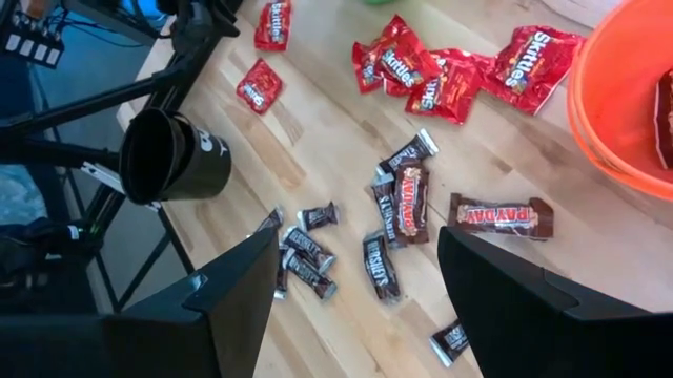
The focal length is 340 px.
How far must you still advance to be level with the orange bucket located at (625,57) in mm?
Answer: 186 millimeters
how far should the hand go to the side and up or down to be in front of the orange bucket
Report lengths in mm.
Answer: right: 215 millimeters; up: 58 millimeters
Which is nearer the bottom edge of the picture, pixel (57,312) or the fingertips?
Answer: pixel (57,312)
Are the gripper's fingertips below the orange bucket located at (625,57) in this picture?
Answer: yes
